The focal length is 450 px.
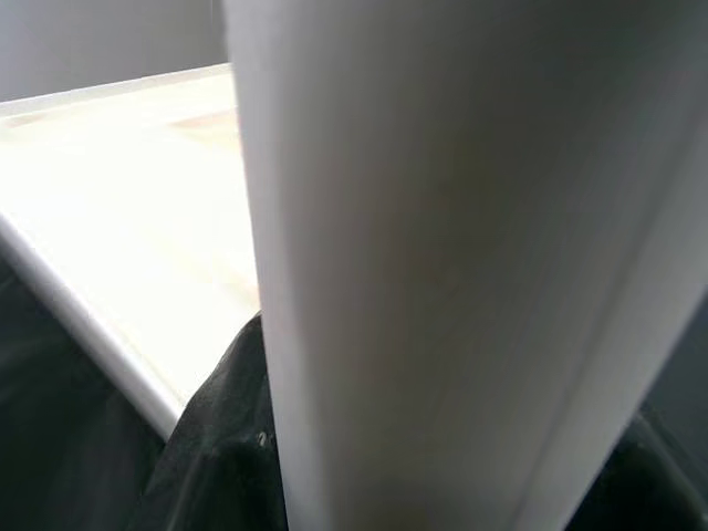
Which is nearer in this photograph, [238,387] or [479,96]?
[479,96]

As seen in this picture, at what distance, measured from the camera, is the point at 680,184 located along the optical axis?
67 millimetres

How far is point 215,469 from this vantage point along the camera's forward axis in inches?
2.19

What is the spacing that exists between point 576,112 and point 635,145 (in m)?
0.01

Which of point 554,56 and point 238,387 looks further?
point 238,387

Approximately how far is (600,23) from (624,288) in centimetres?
5.2

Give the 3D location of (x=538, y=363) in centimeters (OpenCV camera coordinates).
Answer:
(2.4, 1.3, 5.7)

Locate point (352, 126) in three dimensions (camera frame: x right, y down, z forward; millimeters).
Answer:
(0, -13, 43)

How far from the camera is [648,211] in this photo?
0.07 meters

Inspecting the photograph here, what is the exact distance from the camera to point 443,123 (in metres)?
0.04

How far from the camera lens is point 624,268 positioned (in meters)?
0.07

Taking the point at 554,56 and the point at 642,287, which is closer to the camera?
the point at 554,56

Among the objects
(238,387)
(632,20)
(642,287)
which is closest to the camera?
(632,20)

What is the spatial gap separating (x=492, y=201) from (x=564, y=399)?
0.04 metres

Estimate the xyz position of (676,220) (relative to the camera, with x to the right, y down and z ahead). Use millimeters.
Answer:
(58, -7, 80)

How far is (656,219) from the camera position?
74 millimetres

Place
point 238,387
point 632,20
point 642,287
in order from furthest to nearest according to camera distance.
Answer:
point 642,287, point 238,387, point 632,20

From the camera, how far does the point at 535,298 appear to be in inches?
2.03

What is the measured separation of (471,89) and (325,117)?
0.051 ft

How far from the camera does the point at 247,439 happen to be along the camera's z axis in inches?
2.26

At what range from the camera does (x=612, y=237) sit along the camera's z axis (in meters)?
0.06
